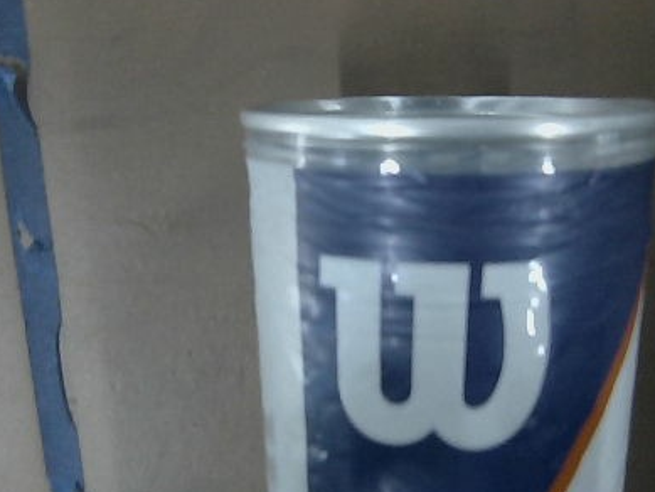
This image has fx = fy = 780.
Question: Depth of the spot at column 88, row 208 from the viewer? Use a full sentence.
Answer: Relative to the camera, the spot at column 88, row 208 sits at a depth of 19.3 centimetres.

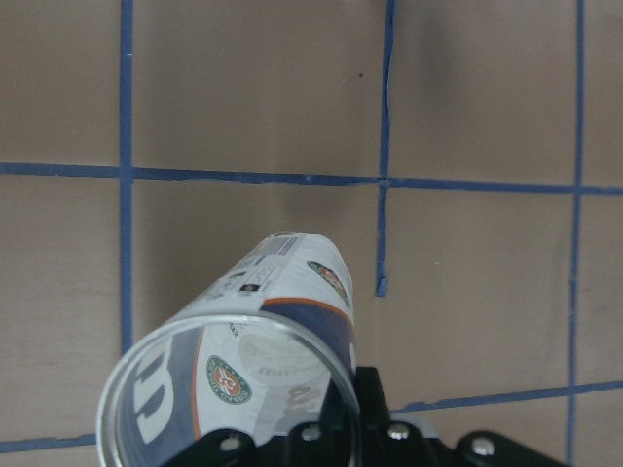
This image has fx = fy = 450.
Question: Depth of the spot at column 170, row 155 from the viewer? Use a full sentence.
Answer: Relative to the camera, the spot at column 170, row 155 sits at a depth of 40.8 centimetres.

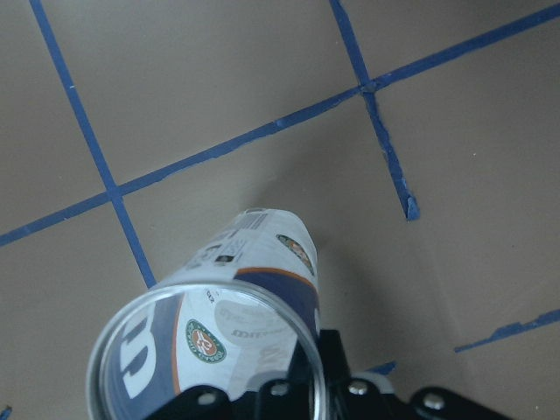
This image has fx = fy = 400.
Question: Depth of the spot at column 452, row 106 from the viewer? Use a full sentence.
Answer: Relative to the camera, the spot at column 452, row 106 sits at a depth of 33.2 centimetres.

